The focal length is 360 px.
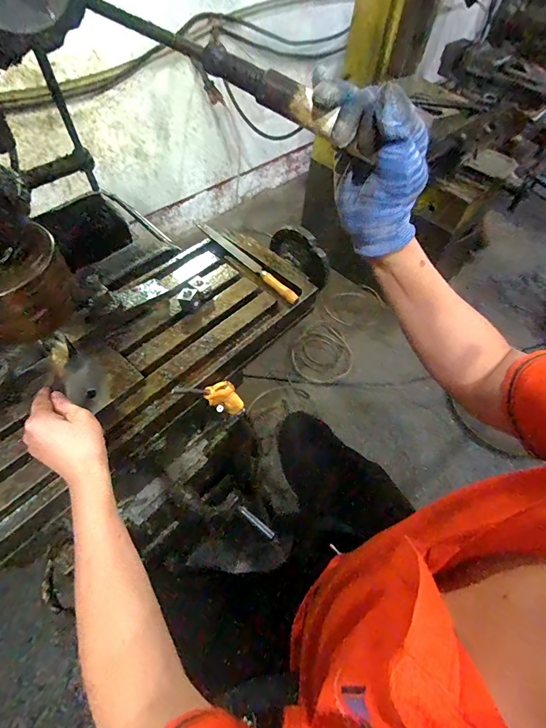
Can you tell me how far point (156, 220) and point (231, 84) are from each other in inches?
30.36

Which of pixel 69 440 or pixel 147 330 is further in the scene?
pixel 147 330

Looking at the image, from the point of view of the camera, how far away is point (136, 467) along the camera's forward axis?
59.1 cm

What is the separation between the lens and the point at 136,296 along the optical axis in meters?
0.548

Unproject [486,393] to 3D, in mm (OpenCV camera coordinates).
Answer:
(219, 30, 369)

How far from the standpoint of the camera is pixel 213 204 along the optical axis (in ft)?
6.857

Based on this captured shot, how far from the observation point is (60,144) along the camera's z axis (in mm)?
1329

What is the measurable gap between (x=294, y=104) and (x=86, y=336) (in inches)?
16.35

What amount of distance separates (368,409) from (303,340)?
0.416 metres

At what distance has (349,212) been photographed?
1.018 ft

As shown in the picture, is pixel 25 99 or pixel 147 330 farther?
pixel 25 99

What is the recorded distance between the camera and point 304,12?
1.718 meters

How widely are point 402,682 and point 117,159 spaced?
1.866 meters

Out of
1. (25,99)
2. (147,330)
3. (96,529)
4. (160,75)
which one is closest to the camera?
(96,529)

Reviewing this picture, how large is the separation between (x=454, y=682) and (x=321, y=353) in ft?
4.867

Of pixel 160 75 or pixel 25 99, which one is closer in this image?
pixel 25 99

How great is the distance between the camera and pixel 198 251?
68.8cm

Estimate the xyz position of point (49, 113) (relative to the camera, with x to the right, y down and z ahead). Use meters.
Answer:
(-0.778, -0.872, 1.250)

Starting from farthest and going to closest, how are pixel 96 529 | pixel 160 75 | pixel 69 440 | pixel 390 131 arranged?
pixel 160 75 > pixel 69 440 > pixel 96 529 > pixel 390 131

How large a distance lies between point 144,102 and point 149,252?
124.6 cm

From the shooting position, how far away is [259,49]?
1715 millimetres

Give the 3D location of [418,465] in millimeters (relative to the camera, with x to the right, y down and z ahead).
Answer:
(585, 409, 1446)

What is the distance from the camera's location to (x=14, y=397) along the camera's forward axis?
47.1 cm
